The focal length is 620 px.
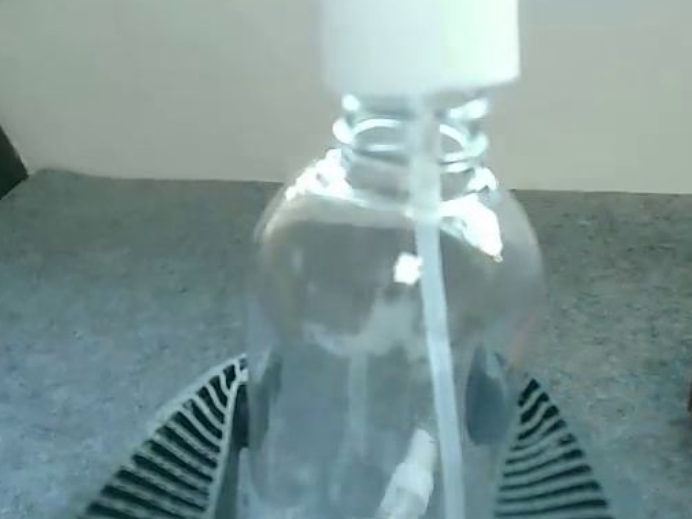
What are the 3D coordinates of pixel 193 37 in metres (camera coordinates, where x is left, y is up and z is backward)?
(0.129, 0.188, -0.519)

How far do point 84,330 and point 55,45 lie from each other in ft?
0.979

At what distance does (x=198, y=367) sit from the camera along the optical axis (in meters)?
0.407

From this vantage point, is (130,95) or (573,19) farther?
(130,95)

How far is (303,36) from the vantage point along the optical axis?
0.475 m

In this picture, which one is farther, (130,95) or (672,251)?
(130,95)

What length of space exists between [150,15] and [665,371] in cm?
47.1

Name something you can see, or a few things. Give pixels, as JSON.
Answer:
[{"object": "held bottle", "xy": [391, 299]}]

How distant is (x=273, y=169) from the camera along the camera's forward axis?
57.8cm

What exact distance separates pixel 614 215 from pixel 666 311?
0.314ft

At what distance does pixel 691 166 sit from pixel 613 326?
143mm

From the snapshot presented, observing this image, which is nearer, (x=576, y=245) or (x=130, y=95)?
(x=576, y=245)

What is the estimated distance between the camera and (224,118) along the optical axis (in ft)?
1.848

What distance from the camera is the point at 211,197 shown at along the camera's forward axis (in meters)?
0.589

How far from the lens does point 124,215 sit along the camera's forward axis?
0.604 meters

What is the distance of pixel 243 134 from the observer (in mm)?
566

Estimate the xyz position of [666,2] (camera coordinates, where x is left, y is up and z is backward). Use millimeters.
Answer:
(-188, 151, -360)

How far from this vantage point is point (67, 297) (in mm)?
511
